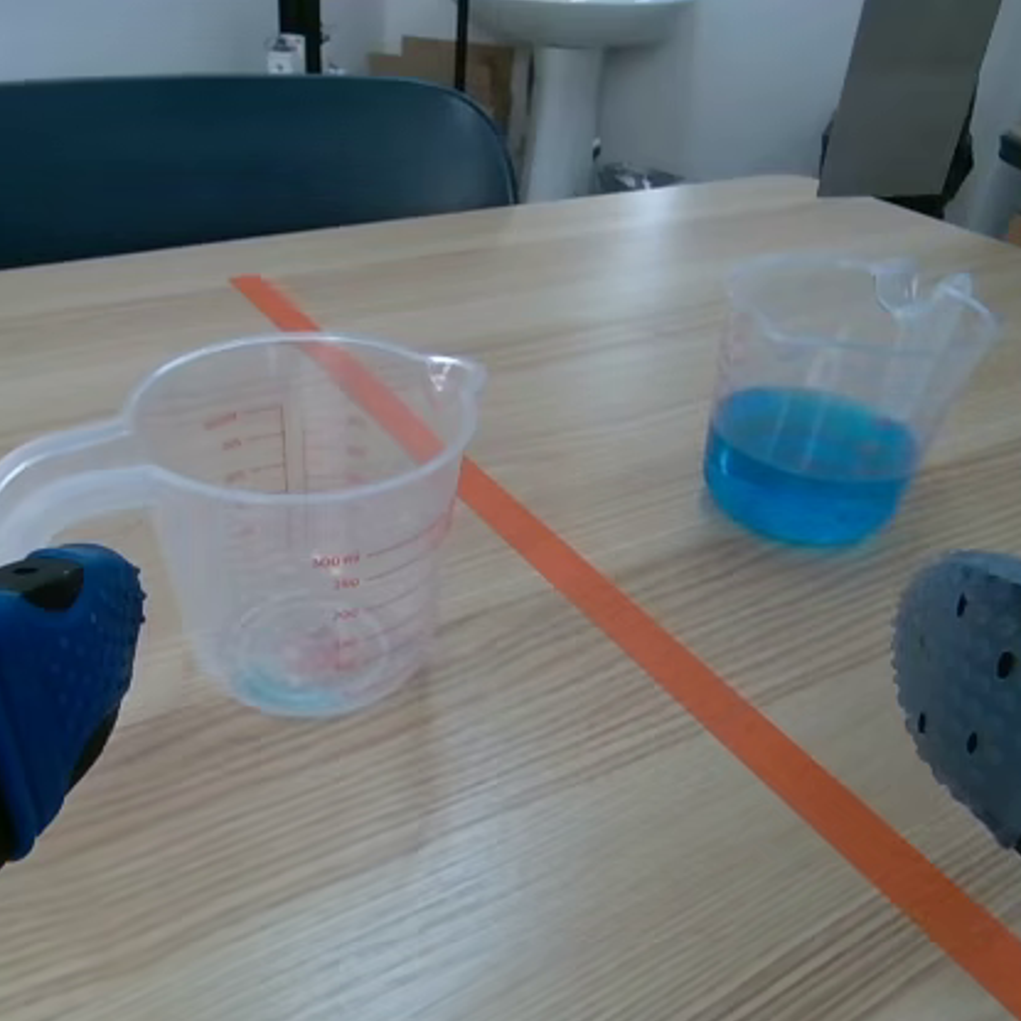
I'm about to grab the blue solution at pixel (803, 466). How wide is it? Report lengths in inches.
2.9 in

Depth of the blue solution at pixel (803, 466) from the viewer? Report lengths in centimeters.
34.8 cm

